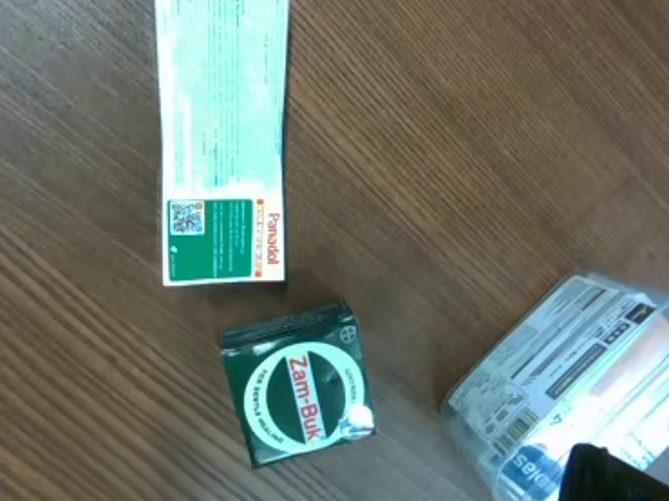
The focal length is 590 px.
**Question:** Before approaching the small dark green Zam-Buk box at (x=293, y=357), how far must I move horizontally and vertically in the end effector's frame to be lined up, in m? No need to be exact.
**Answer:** The alignment correction needed for the small dark green Zam-Buk box at (x=293, y=357) in the end effector's frame is 0.01 m to the right and 0.08 m down.

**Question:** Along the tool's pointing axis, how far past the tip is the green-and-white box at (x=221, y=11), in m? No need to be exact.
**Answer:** 0.17 m forward.

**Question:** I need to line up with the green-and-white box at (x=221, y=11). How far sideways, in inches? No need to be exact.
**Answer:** Estimate: 1 in to the left.

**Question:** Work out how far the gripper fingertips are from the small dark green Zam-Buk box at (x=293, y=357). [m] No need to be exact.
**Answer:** Around 0.16 m to the small dark green Zam-Buk box at (x=293, y=357).

